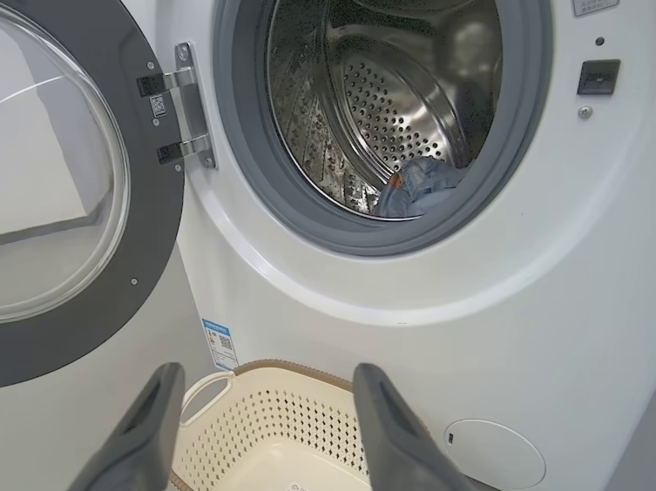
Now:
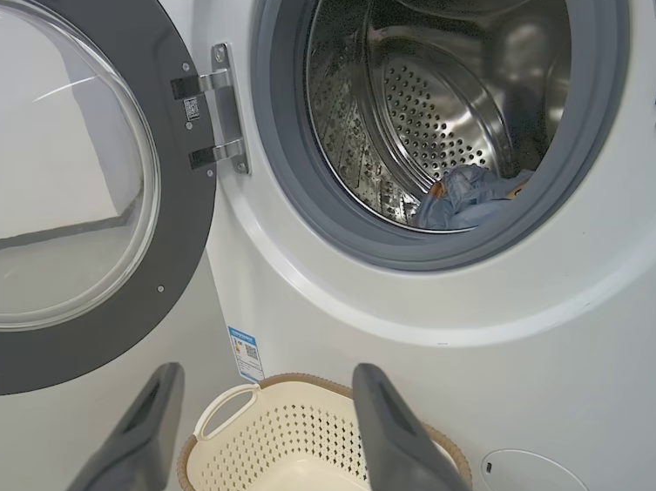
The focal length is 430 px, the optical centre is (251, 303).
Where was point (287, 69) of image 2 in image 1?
[248, 67]
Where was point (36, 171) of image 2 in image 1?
[7, 169]
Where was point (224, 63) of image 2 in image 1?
[187, 62]
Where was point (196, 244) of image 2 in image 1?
[167, 236]
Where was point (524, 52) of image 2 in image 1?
[473, 49]
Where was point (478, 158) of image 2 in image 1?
[434, 150]
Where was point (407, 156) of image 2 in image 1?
[367, 149]
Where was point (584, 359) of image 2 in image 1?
[527, 330]
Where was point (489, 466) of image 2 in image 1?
[450, 436]
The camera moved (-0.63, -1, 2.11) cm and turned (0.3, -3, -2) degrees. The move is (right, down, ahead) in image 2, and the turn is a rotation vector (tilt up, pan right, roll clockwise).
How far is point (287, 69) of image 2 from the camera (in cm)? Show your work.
In image 1: (248, 67)
Lens distortion: small
Without the rotation = (248, 67) rotated by (-0.3, 3, 2) degrees = (279, 70)
Disparity in x = 279 - 287 = -8 px, too small to triangulate
Estimated depth ~ 43.4 cm
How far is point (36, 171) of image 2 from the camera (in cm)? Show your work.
In image 1: (7, 169)
Lens distortion: small
Without the rotation = (7, 169) rotated by (-0.3, 3, 2) degrees = (41, 167)
Disparity in x = 41 - 36 = 5 px, too small to triangulate
Estimated depth ~ 38.4 cm
